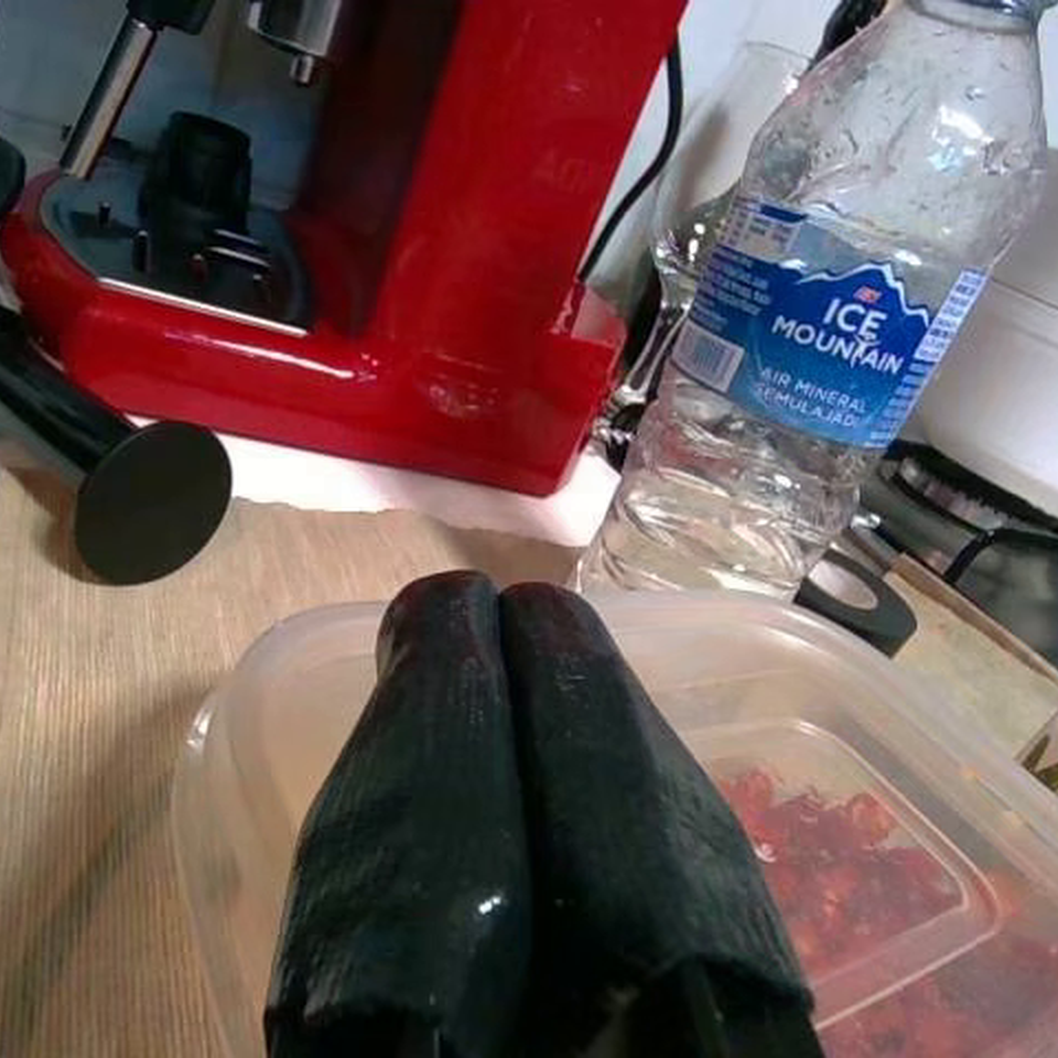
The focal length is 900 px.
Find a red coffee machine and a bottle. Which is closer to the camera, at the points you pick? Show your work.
Red coffee machine: at (404, 320), depth ≈ 33.4 cm
Bottle: at (893, 175), depth ≈ 20.1 cm
Compare the depths: 20.1 < 33.4
Closer to the camera: bottle
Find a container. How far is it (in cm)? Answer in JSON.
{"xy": [953, 931], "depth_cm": 16.7}
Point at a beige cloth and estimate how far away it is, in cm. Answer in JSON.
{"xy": [56, 953], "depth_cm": 15.1}
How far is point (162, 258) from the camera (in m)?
0.36
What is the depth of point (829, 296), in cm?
20.9
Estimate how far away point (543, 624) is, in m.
0.09
